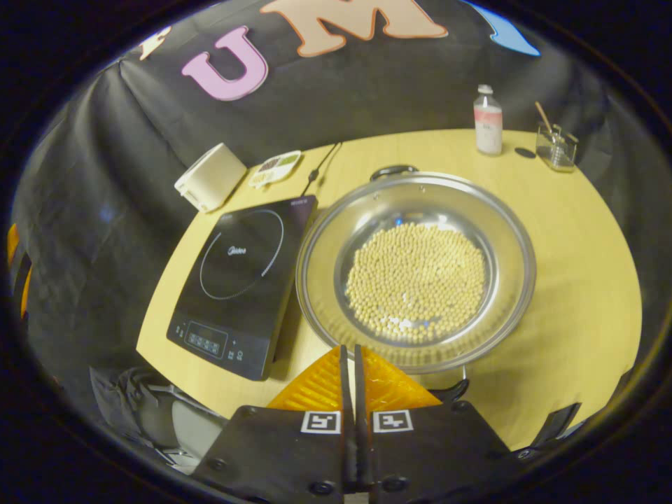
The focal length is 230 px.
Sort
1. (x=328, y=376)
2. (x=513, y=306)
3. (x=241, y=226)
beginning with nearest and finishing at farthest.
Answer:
(x=328, y=376) → (x=513, y=306) → (x=241, y=226)

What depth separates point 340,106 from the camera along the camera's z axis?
1.602 ft

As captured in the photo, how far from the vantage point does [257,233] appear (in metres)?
0.390

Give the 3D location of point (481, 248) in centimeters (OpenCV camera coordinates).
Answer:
(21.6, -0.8, 28.3)

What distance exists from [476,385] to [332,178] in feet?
1.815

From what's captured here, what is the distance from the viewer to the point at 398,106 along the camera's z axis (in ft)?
1.562

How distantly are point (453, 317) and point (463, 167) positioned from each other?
378 millimetres

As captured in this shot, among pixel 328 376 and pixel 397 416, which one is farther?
pixel 328 376

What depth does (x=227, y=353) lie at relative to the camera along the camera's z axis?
256 mm

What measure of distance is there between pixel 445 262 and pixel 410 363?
17.6 cm

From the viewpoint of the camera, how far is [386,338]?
26.0cm

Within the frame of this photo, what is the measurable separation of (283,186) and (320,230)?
1.129 feet

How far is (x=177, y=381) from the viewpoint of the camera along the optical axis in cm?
31.3

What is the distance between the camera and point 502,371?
17.7 cm

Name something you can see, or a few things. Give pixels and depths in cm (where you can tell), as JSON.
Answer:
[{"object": "white toaster", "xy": [210, 176], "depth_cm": 57.6}, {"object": "small divided dish", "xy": [275, 168], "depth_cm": 64.7}, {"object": "induction cooktop", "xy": [239, 280], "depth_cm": 33.3}, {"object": "yellow table", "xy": [568, 238]}, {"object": "pot", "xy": [416, 269], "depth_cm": 31.4}, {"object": "glass holder", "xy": [555, 145]}]

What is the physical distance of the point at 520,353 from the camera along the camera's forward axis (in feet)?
0.589

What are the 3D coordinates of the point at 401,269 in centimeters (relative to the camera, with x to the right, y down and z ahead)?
(9.7, 2.9, 32.3)

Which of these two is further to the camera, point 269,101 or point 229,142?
point 229,142
